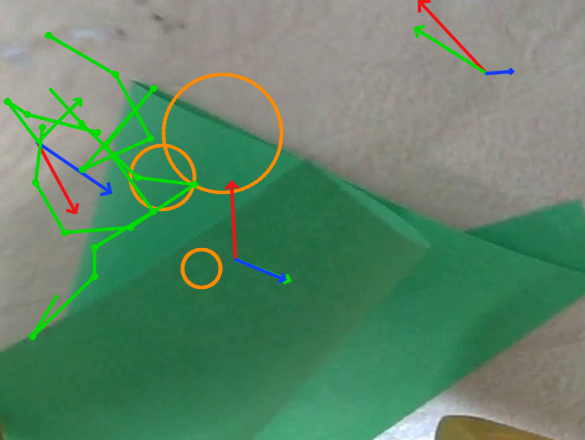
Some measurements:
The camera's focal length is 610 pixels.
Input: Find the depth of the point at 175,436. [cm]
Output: 11.4 cm.
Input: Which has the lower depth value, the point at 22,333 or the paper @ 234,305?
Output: The paper @ 234,305.
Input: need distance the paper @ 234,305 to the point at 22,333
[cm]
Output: 5.7 cm.
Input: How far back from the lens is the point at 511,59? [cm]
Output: 9.2 cm.
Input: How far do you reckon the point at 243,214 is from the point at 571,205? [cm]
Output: 5.0 cm.
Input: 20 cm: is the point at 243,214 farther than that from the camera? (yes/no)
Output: No.
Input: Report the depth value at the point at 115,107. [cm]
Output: 11.1 cm.
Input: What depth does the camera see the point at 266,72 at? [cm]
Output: 10.2 cm.
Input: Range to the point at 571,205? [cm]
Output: 9.4 cm.
